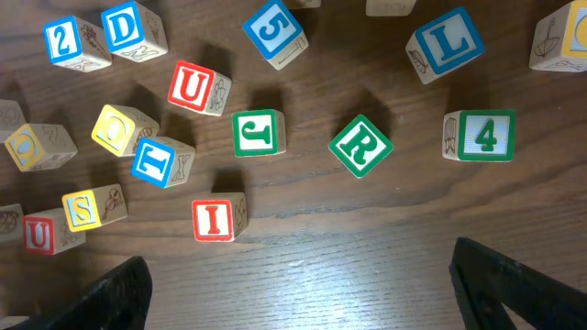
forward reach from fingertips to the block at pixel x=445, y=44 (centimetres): 11.5
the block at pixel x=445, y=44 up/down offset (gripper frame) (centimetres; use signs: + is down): -6.3
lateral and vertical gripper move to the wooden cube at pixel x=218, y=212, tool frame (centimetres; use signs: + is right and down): (-5.1, 4.6)
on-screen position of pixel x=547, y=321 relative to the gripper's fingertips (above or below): below
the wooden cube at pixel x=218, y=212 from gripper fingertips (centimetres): 12.3
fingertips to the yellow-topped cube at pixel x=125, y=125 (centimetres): 18.3
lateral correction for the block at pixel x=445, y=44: right
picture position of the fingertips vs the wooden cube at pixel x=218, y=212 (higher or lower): lower
